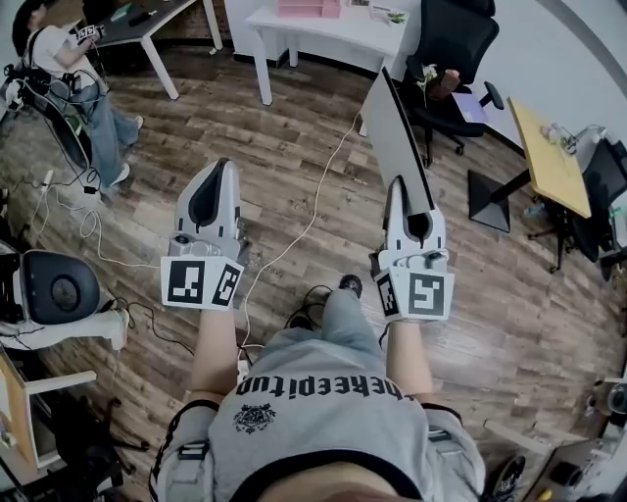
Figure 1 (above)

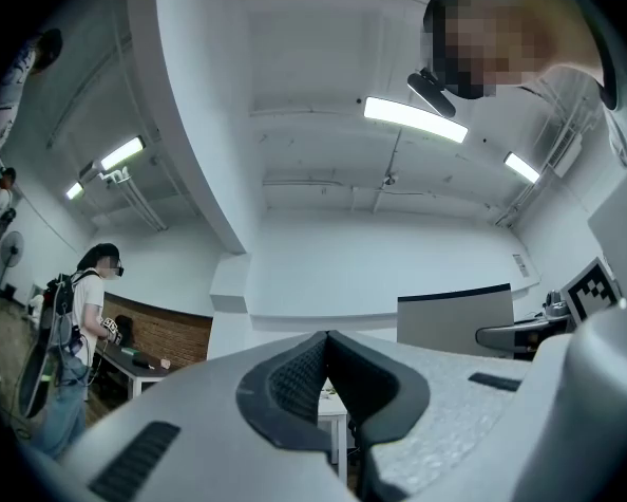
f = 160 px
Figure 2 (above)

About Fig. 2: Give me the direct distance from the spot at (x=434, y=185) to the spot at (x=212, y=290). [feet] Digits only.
11.7
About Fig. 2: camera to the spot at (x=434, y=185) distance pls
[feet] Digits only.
7.1
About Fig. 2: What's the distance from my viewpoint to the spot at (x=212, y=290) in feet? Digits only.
5.1
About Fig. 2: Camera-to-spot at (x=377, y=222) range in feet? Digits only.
7.5
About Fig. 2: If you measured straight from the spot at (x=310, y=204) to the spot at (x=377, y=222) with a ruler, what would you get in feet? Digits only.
3.5
